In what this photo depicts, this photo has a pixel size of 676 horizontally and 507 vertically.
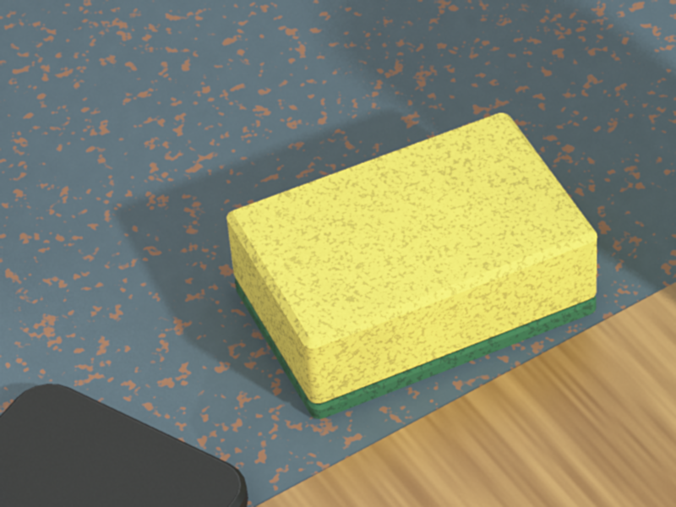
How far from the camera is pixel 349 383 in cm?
79.9

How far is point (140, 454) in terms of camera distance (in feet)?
2.590

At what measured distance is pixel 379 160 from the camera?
82.9 cm

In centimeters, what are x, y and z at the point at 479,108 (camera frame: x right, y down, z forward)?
(4.5, -4.6, 88.9)

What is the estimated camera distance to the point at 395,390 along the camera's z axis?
81.2 cm

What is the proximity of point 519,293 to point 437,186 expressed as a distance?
41 millimetres

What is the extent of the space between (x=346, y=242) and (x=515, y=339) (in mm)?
58

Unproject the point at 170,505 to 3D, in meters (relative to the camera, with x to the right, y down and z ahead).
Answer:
(-0.046, 0.069, 0.776)

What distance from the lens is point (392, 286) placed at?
2.604ft

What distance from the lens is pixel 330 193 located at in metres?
0.820

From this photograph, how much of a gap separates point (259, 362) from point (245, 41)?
0.139m

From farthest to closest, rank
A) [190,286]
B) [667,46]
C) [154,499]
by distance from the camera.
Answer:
1. [667,46]
2. [190,286]
3. [154,499]

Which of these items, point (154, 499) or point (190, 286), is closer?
point (154, 499)

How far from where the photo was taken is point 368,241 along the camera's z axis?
0.806m

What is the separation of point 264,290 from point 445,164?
0.067 meters

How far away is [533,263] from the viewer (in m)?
0.799

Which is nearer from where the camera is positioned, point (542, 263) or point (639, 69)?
point (542, 263)

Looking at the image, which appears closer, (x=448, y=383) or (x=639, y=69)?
(x=448, y=383)

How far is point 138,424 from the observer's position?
0.797 meters

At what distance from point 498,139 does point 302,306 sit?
86 mm

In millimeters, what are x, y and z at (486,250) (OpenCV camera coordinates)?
(42, -1, 801)

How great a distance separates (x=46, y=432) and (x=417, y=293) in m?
0.112

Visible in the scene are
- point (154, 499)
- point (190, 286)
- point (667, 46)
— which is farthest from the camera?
point (667, 46)
